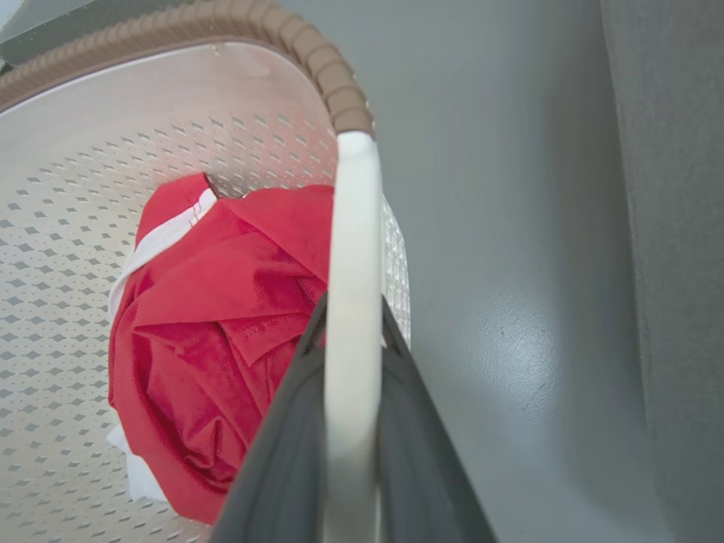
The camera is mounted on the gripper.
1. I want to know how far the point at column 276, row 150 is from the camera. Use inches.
7.1 inches from the camera.
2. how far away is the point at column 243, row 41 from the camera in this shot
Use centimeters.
11.5 centimeters or so.
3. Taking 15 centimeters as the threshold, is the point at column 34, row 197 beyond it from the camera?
Yes.
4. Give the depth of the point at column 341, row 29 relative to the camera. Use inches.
It's 10.8 inches away.
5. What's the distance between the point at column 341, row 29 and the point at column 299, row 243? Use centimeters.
It's about 19.7 centimeters.
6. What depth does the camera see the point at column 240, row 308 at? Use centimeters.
Roughly 16.5 centimeters.
